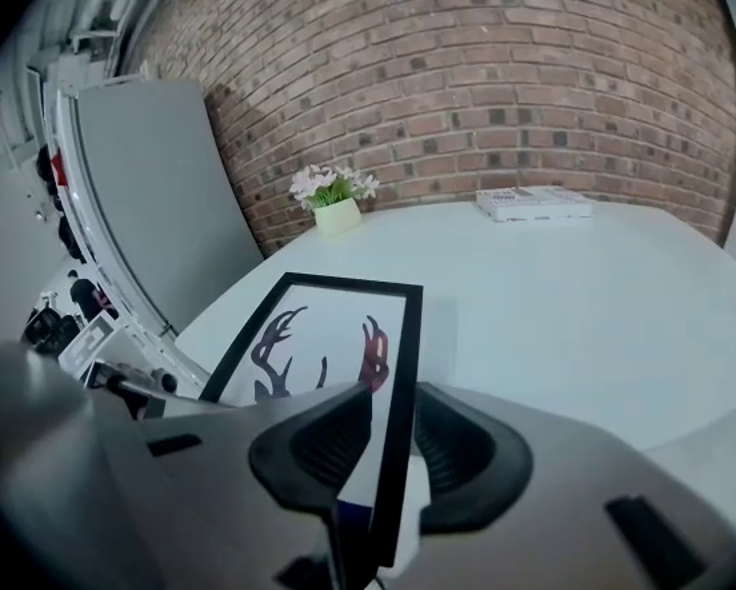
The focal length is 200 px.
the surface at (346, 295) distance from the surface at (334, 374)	6.7cm.
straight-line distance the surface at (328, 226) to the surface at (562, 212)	56.1cm.
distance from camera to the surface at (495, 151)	40.4cm.
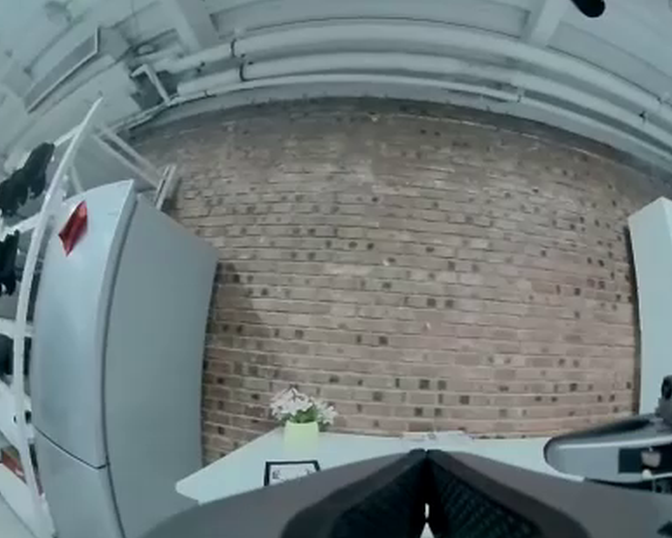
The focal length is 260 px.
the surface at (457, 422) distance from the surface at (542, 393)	41.6cm.
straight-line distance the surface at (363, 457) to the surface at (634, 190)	212.4cm.
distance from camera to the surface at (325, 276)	119.2cm.
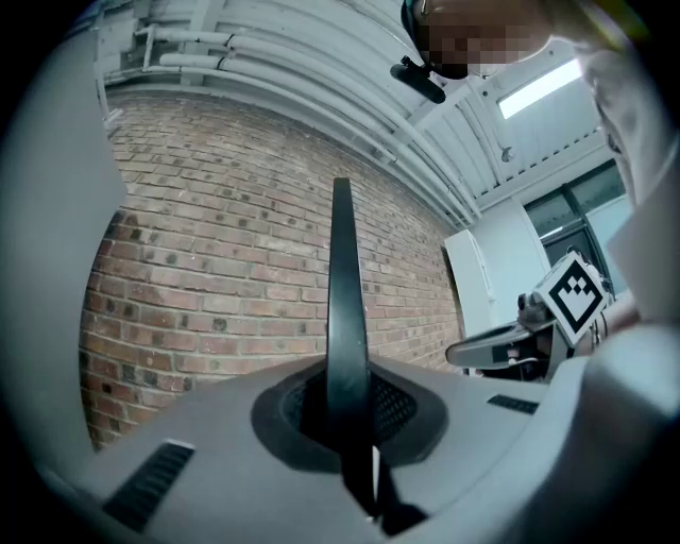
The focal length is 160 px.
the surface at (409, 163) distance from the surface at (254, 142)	135.4cm.
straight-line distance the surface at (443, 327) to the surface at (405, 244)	69.2cm.
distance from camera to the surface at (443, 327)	105.0cm.
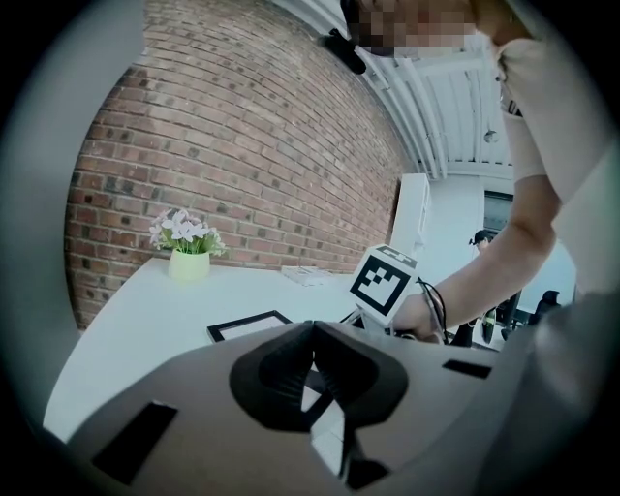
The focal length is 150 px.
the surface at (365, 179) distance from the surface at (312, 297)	101.0cm.
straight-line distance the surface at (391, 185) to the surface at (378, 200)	36.8cm.
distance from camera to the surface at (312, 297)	47.3cm.
